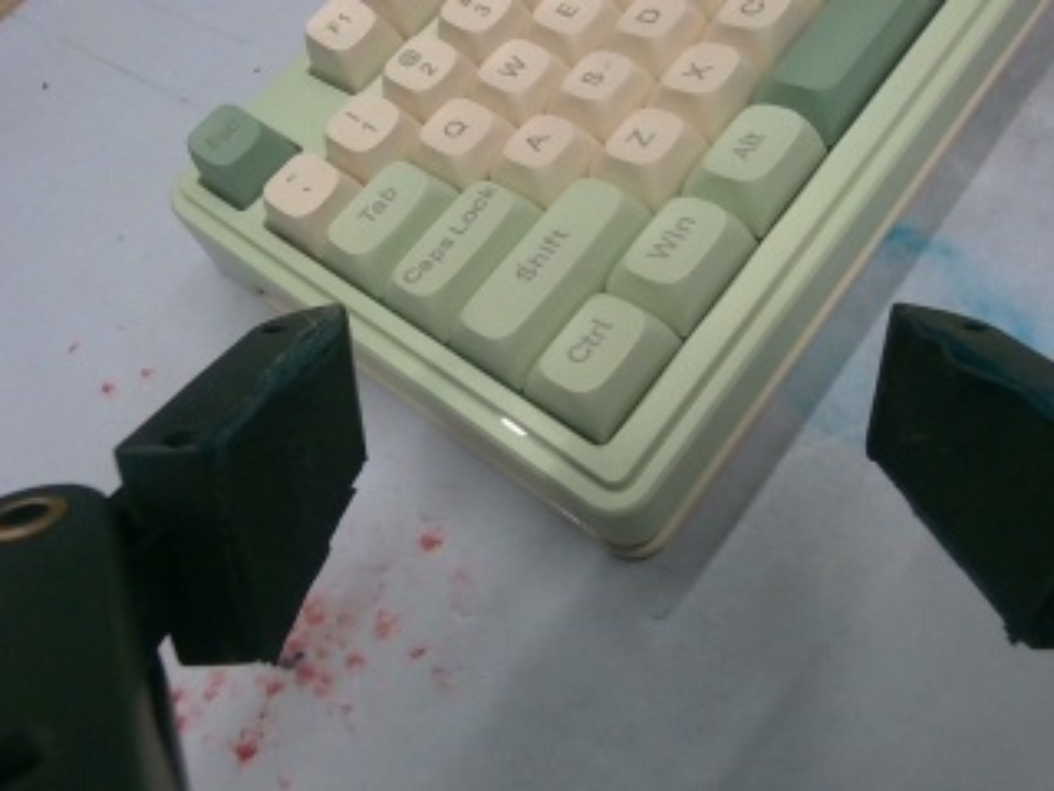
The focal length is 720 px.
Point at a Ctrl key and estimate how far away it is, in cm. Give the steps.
Position in the image: (610, 351)
Edges: (561, 417), (640, 312)
Apparent size = √((640 − 561)² + (417 − 312)²) = 131 px
Actual size ≈ 2.2 cm
Depth = focal length × actual size / apparent size = 720 × 2.2 / 131 = 12.1 cm
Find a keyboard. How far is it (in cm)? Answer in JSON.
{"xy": [581, 186], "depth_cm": 13.2}
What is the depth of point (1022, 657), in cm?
10.6
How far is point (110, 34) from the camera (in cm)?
28.0
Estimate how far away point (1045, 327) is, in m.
0.127
